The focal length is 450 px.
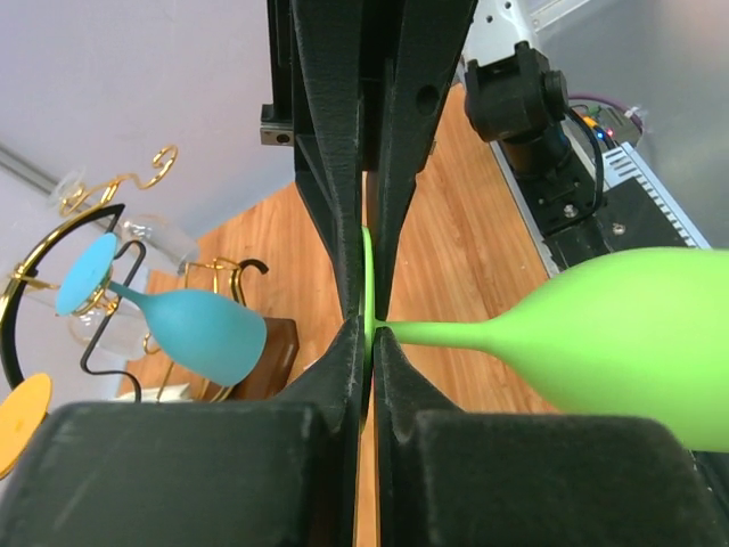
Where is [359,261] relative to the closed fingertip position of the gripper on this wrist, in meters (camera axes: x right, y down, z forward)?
(-0.004, -0.024, 0.007)

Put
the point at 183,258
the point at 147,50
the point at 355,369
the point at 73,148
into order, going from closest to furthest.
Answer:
the point at 355,369 < the point at 183,258 < the point at 147,50 < the point at 73,148

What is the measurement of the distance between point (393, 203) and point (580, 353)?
0.08 meters

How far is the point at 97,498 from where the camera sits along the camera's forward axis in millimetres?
30

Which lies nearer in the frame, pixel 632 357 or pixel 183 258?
pixel 632 357

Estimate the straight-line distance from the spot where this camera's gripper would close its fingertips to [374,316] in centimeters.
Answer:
0.6

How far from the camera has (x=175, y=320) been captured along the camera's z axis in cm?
39.7

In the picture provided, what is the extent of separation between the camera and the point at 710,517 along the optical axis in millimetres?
30

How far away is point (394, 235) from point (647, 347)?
0.09 meters

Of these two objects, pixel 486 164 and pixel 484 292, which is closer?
pixel 484 292

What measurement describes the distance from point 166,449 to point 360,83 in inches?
5.24

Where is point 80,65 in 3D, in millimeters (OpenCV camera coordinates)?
(-444, -323, 670)

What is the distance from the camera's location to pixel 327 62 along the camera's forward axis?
0.14 m

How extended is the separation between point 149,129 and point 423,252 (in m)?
0.55

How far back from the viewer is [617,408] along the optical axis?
0.14 meters

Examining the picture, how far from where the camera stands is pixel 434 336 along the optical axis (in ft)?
0.53

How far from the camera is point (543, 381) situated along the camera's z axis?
5.98 inches

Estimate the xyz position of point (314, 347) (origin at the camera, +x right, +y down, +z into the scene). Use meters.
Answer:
(-0.072, 0.088, 0.564)

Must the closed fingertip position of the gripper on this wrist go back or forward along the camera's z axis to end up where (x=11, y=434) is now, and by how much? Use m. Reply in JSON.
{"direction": "forward", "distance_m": 0.159}

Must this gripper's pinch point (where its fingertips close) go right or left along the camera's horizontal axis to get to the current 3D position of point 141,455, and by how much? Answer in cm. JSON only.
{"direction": "left", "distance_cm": 1.6}

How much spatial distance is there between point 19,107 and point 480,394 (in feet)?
2.70

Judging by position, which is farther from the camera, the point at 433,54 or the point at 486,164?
the point at 486,164

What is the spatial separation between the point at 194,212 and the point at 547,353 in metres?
0.90

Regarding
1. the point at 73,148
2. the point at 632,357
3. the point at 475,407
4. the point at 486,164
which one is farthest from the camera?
the point at 73,148

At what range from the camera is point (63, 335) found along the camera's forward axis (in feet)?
2.47

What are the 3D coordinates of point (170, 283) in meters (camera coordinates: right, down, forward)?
(-0.385, 0.011, 0.846)

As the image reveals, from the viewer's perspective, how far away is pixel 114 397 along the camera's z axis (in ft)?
2.58
